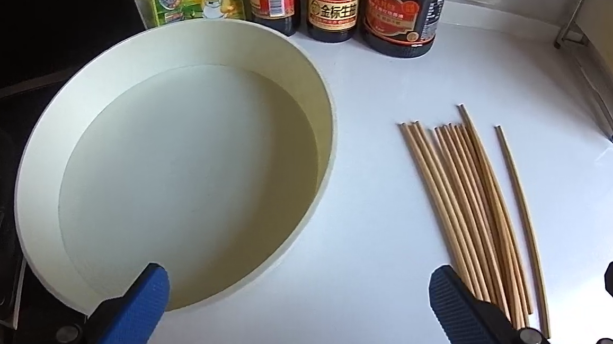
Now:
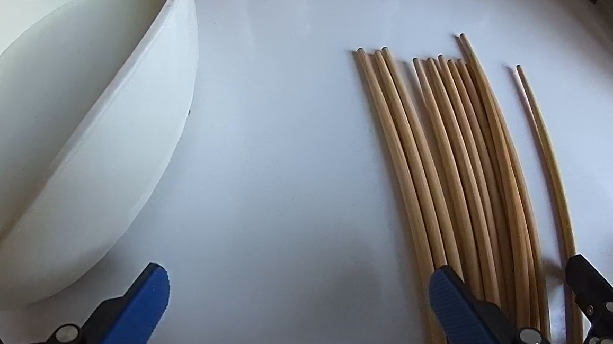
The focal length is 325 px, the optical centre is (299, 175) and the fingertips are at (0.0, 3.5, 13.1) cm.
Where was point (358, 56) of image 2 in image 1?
[403, 129]
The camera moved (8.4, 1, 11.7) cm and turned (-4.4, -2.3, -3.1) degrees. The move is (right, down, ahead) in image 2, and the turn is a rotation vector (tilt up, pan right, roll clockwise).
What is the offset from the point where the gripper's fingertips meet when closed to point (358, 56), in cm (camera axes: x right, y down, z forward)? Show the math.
Match in image 1: (403, 129)
Lens distortion: small
With the camera's turn undone = (403, 129) rotated by (4.4, 2.3, 3.1) degrees = (422, 109)
Shift in x = 422 - 358 = 64 px
Pixels from centre = 422 - 299 = 123 px
Depth = (focal length · move right - pixels from centre · move ahead) / shift = (325 · 8.4 - 123 · 11.7) / 64 = (2730 - 1439.1) / 64 = 1290.9 / 64 = 20.2 cm
Right of the camera ≈ 3.9 cm
Down from the camera ≈ -7.8 cm
Offset = (right, down, depth) - fingertips = (3.9, -7.8, 20.2) - (0.0, 3.5, 13.1) = (3.9, -11.3, 7.1) cm
Is that point where the fingertips would close? no
